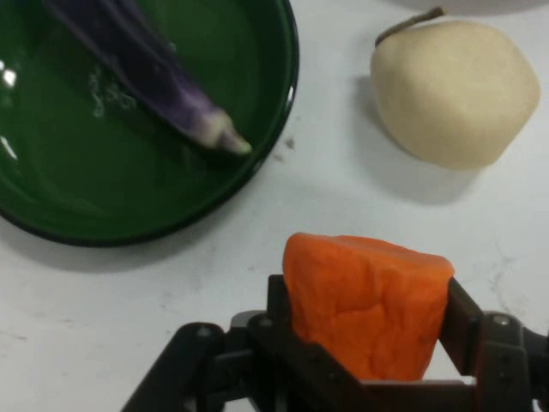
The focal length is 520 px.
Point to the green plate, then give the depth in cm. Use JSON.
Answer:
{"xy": [77, 184], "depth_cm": 33.3}

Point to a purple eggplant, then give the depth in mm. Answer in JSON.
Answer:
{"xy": [159, 73], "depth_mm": 307}

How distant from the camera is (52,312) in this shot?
0.32m

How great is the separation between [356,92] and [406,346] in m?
0.21

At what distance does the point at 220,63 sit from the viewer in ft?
1.11

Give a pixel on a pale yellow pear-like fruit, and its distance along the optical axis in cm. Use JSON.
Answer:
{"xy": [454, 89], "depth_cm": 26.1}

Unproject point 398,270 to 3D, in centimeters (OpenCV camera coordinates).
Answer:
(3.7, 2.0, 15.8)

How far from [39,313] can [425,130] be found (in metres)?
0.25

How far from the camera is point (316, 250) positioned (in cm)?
16.5

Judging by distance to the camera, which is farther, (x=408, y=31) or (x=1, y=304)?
(x=1, y=304)

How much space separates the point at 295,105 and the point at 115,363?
0.19 metres

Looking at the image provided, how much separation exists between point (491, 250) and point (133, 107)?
239mm

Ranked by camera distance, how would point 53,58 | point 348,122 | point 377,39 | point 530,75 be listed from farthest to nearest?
point 53,58
point 348,122
point 377,39
point 530,75

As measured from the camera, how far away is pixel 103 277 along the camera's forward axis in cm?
31.9

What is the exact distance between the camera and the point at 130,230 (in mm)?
298

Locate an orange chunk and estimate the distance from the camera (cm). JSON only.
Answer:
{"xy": [368, 305], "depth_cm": 15.9}

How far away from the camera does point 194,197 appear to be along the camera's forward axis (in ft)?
1.02

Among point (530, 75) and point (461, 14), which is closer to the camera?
point (530, 75)

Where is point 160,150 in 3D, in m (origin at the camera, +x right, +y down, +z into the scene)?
(-0.073, -0.035, 0.333)

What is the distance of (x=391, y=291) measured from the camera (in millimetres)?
157

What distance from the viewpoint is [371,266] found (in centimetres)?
16.0
